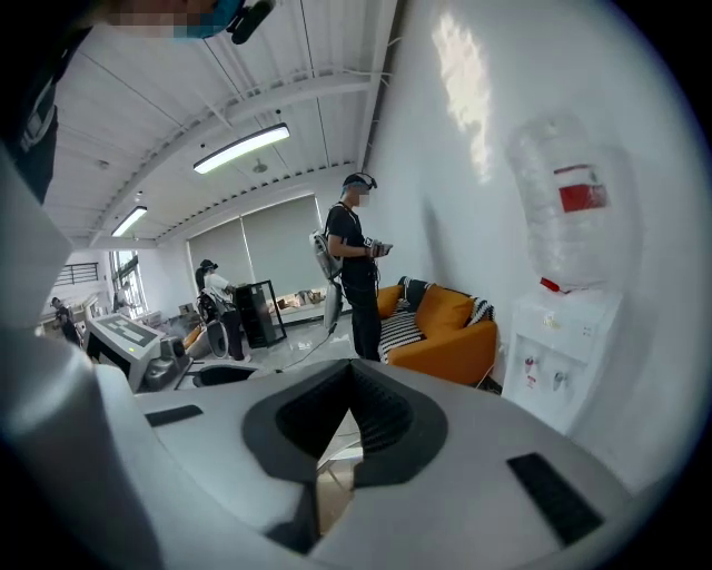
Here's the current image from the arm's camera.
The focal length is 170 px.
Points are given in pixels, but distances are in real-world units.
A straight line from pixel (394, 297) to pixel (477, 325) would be 1.09 metres long.
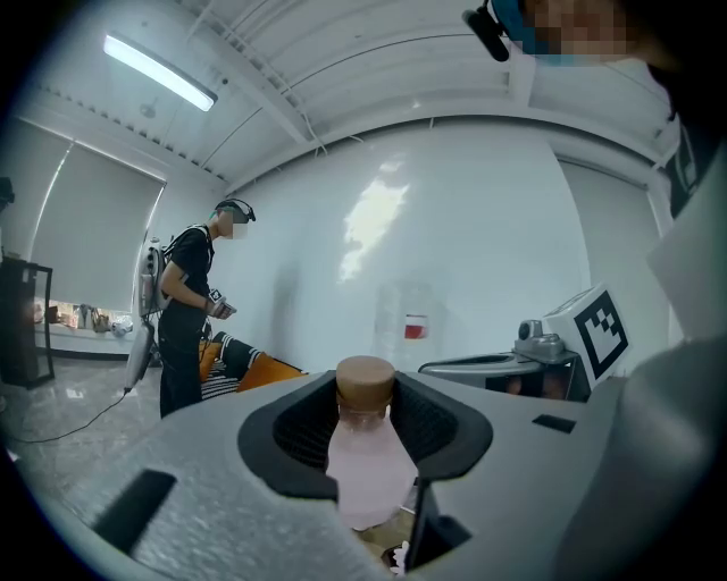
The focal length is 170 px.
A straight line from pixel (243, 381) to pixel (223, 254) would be 1.88 metres long.
